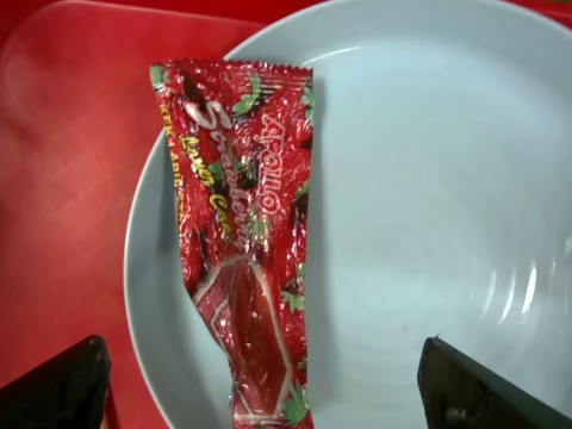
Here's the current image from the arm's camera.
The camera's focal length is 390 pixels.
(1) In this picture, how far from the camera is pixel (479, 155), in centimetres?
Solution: 13.9 cm
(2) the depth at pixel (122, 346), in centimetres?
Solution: 14.7 cm
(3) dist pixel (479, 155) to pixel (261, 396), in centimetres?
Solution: 11.1 cm
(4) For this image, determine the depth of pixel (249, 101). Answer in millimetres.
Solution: 126 mm
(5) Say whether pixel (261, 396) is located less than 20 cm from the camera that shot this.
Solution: yes
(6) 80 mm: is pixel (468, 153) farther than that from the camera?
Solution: yes
